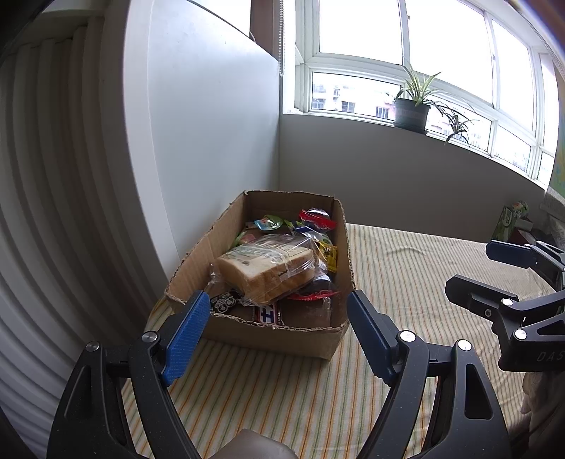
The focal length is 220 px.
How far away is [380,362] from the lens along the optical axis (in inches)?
2.53

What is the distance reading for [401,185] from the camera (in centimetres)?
71.5

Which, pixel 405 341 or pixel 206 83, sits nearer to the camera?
pixel 405 341

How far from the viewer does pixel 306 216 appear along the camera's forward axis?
0.308m

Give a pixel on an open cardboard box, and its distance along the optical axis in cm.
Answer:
[304,337], 15.2 cm

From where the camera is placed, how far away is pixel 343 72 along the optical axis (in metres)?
1.088

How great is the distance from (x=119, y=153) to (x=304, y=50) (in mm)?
1459

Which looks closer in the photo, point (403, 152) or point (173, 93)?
point (173, 93)

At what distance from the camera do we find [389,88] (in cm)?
109.2

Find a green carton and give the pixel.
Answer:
[509, 219]

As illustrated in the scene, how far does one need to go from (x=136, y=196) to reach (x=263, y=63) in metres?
0.507

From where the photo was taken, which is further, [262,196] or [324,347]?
[262,196]

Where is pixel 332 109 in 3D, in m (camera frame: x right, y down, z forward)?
(0.365, -0.853, 1.279)

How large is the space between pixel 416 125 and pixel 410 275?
63.5 cm

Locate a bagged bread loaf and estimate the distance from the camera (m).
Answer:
(268,270), 0.192 m

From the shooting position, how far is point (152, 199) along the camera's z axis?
0.192m

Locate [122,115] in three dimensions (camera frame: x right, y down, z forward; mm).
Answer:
(-133, -102, 128)

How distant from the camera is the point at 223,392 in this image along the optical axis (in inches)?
5.96

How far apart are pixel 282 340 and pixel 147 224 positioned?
0.545 ft

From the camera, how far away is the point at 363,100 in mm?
1195
